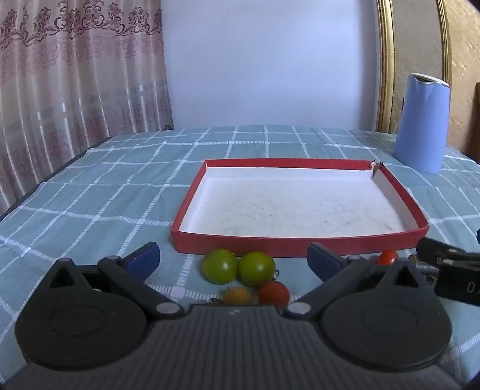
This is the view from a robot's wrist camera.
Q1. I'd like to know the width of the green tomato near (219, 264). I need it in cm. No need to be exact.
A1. 3 cm

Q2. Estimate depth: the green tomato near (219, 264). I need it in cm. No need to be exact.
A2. 19 cm

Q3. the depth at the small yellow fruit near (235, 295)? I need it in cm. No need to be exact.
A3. 17 cm

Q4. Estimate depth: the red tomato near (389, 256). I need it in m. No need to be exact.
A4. 0.19 m

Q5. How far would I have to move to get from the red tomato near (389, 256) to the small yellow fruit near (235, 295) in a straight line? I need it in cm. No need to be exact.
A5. 16 cm

